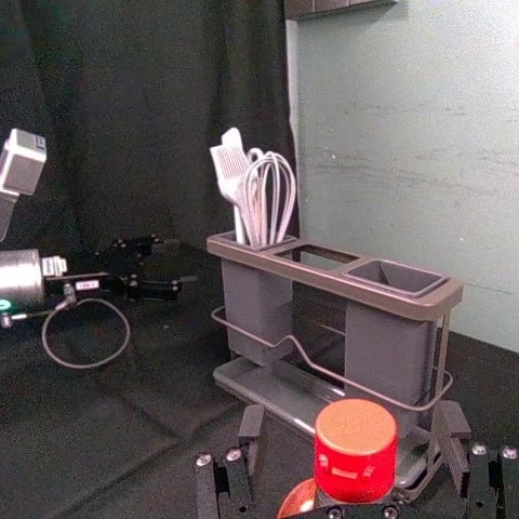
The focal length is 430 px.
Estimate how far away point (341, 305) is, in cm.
66.1
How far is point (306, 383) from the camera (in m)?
0.440
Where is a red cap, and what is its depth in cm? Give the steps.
Position in the image: (356, 438)
Opposite edges: (315, 449), (395, 451)
Apparent span = sqrt((395 - 315)**2 + (451 - 449)**2) = 80 px
Physical span ~ 2.7 cm
Depth = focal length * physical span / apparent span = 430 * 2.7 / 80 = 14.5 cm
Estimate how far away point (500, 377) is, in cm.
46.8
